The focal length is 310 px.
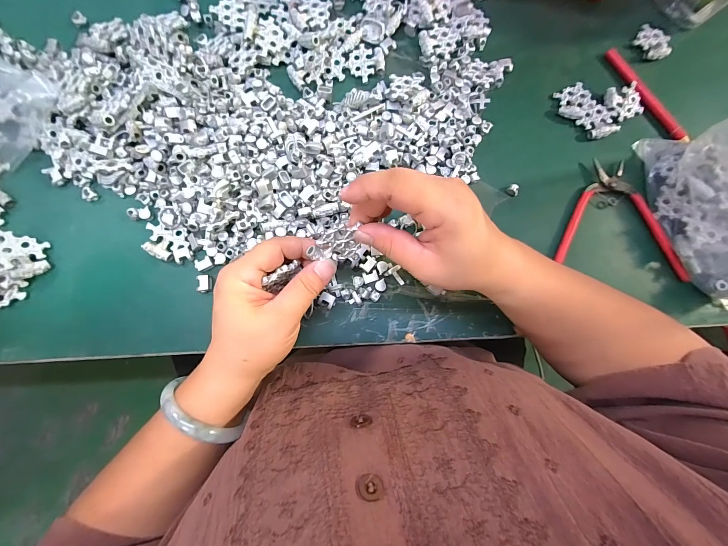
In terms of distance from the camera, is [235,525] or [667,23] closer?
[235,525]

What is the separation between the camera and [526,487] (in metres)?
0.154

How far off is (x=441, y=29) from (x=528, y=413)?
0.371 meters

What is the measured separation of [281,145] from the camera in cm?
29.9

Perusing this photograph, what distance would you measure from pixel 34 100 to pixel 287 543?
39.9 centimetres

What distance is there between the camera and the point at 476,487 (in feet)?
0.519

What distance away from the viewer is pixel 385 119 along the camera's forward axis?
0.318 meters

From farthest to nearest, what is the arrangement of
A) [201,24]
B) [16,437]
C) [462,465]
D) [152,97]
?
[16,437] → [201,24] → [152,97] → [462,465]

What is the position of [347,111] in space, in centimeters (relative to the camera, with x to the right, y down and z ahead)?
(-1.7, -16.1, 30.7)

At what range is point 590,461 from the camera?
15.9 centimetres

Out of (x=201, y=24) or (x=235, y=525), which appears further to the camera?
(x=201, y=24)

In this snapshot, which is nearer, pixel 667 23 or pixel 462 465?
pixel 462 465

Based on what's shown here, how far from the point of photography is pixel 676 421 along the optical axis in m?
0.204

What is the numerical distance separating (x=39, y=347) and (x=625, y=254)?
22.52 inches

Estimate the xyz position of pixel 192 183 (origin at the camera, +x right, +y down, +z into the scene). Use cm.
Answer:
(-15.8, -8.3, 28.5)

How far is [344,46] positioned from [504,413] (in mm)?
370

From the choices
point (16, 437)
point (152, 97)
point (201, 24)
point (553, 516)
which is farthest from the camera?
point (16, 437)

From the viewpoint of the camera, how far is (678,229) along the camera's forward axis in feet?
0.993

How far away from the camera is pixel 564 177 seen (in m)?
0.330

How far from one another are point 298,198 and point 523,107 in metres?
0.264

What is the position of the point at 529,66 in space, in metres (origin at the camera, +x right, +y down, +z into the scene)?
(0.185, -0.231, 0.344)

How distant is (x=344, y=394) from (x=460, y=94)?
1.042ft

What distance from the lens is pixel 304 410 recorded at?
20.7cm
